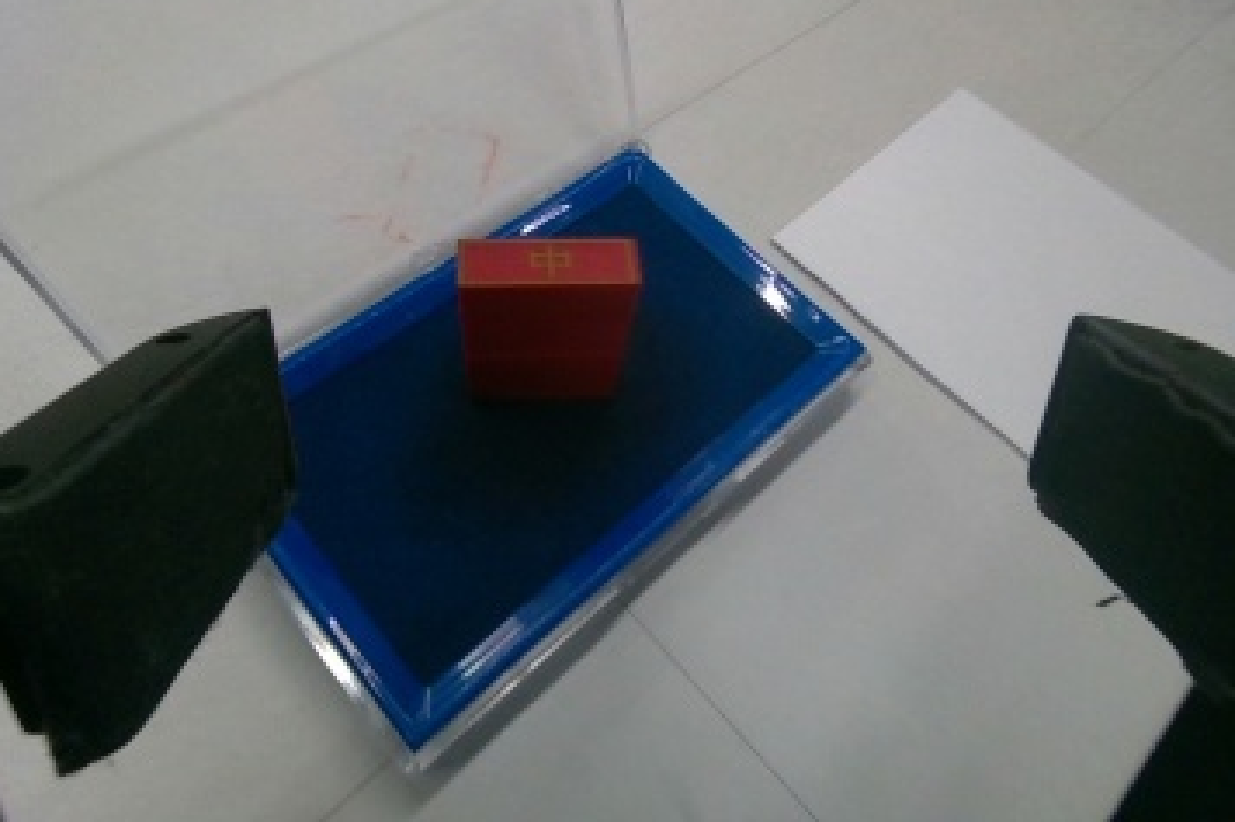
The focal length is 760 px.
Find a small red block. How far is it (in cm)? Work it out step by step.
Location: (549, 317)
Opposite edges: (459, 317), (636, 317)
Apparent size = 636 − 459 = 177 px
Physical size ≈ 3.3 cm
Depth = focal length × physical size ÷ apparent size = 760 × 3.3 ÷ 177 = 14.2 cm
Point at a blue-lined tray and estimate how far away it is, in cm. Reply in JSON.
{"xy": [570, 598], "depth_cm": 14.8}
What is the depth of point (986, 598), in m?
0.172
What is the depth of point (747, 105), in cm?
23.9
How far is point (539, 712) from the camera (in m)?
0.152
